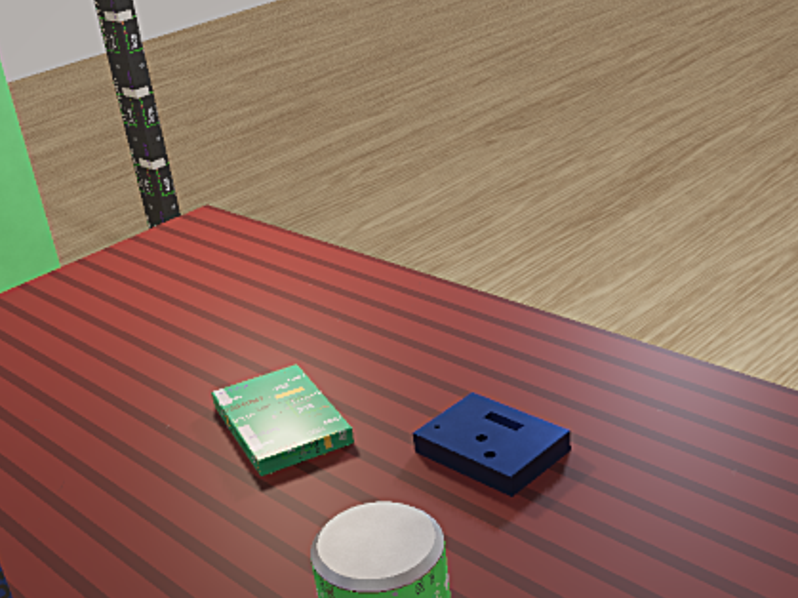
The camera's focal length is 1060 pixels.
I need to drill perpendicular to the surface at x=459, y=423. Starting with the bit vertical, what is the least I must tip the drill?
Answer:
around 0 degrees
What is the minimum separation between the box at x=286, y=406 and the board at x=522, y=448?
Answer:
around 5.0 cm
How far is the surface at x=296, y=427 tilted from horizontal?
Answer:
around 0 degrees
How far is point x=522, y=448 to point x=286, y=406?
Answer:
around 19.8 cm
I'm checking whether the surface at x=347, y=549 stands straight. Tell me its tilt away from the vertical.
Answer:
around 90 degrees
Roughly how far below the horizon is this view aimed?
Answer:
around 27 degrees
